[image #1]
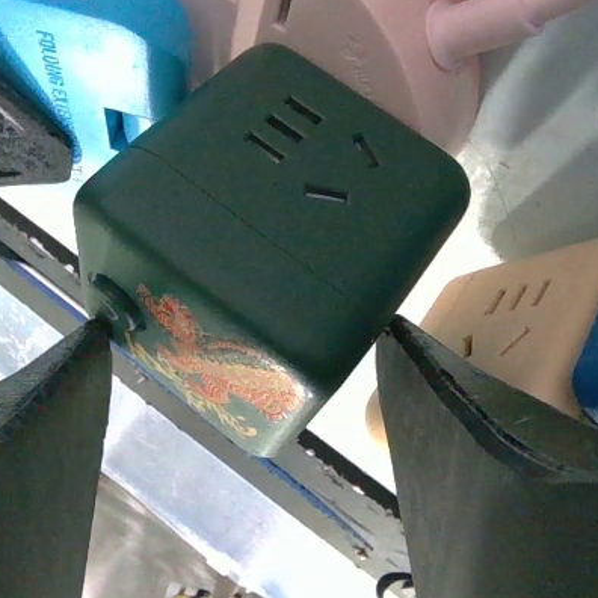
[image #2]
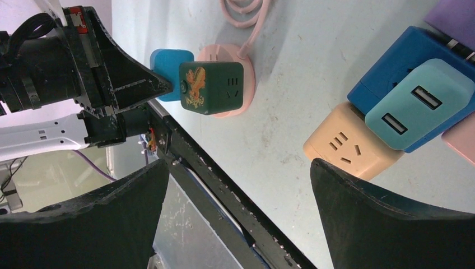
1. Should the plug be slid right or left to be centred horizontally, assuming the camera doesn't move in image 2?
Left.
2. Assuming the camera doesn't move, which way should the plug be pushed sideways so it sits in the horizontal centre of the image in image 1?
Right.
